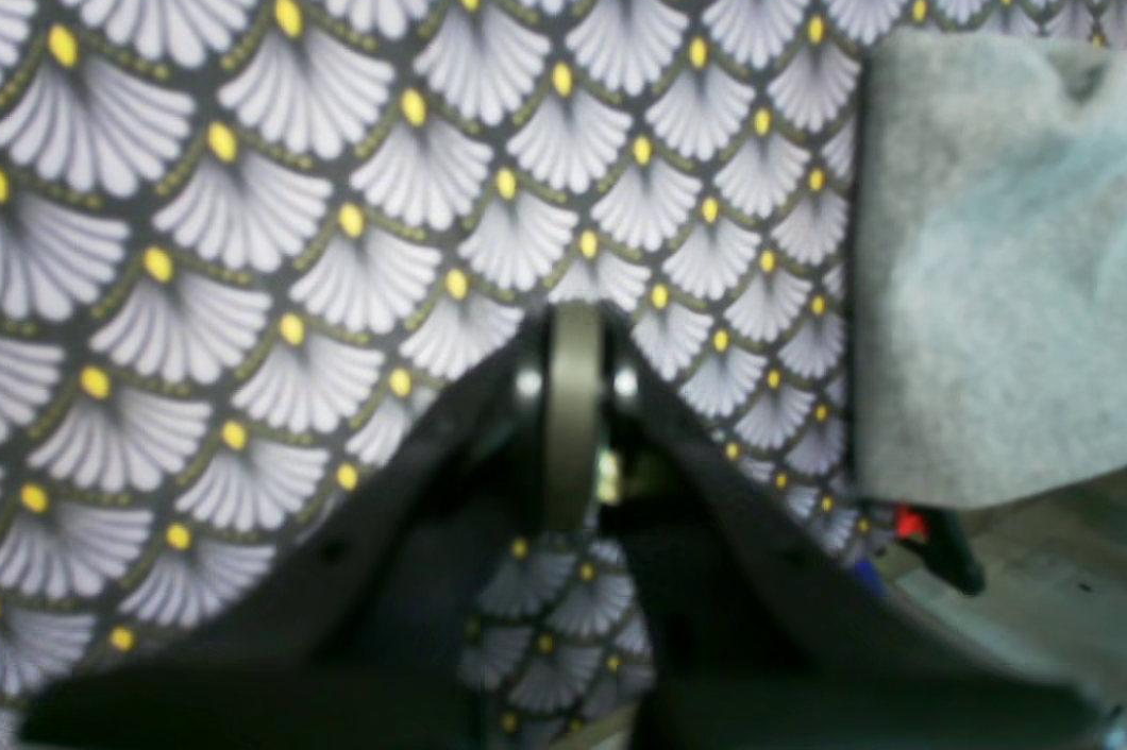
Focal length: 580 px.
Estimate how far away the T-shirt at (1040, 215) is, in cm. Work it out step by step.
Physical size ~ 15.0 cm
Opposite edges: (1040, 38), (1040, 491)
Size in pixels = 491 - 38 = 453 px
Distance = focal length * physical size / size in pixels = 580 * 15.0 / 453 = 19.2 cm
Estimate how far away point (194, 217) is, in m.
0.118
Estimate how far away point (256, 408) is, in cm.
13.2
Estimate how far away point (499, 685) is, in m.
0.181
